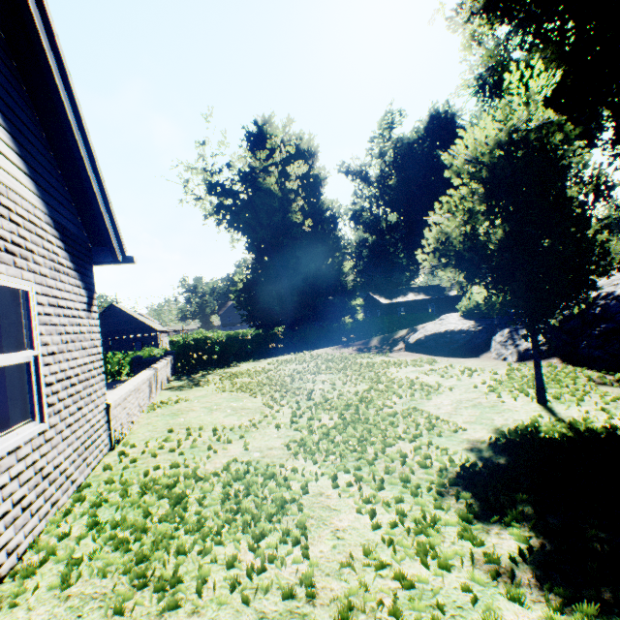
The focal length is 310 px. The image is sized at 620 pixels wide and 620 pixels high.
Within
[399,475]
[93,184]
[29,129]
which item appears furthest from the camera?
[93,184]

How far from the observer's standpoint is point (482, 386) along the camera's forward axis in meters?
6.75

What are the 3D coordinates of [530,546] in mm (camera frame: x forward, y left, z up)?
(2307, -1640, -1762)

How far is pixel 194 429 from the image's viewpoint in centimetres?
579

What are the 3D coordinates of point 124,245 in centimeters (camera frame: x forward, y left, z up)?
(564, 338, 117)

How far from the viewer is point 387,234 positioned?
142 feet

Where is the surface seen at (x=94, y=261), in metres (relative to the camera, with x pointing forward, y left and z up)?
(5.45, 3.79, 0.86)

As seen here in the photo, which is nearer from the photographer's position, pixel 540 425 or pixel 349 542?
pixel 349 542

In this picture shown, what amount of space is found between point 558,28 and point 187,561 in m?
26.1

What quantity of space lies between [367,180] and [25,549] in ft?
151

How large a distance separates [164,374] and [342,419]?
8.36 metres

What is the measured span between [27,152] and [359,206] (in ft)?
146

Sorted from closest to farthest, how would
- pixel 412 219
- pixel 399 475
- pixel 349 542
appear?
pixel 349 542 < pixel 399 475 < pixel 412 219

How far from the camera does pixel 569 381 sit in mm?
6105

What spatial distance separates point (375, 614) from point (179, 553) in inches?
63.5

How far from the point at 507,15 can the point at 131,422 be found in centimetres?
2820

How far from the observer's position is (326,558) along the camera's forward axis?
2432mm

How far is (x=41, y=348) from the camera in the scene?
343 centimetres

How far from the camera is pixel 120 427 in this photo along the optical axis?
5.75 metres

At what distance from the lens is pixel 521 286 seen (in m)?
4.42

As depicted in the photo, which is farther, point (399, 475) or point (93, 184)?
point (93, 184)

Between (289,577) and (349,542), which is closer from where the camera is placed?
(289,577)

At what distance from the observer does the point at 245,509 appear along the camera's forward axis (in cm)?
308
